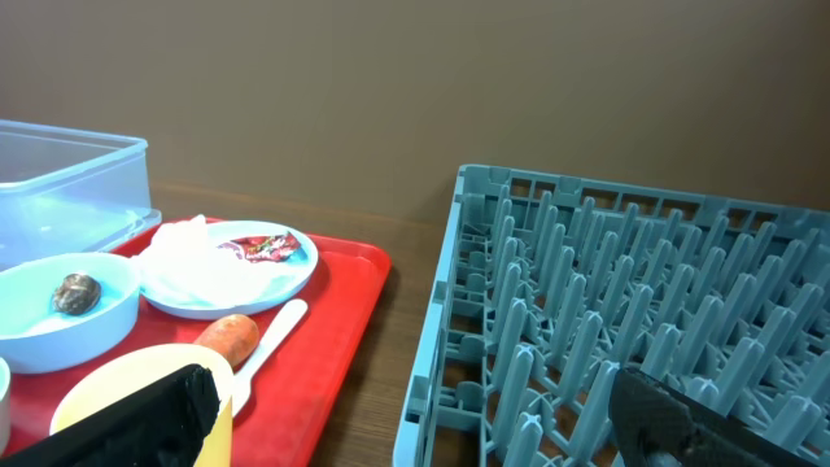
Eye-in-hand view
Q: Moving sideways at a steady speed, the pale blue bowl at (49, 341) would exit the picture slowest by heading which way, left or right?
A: right
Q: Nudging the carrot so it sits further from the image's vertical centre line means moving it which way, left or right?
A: left
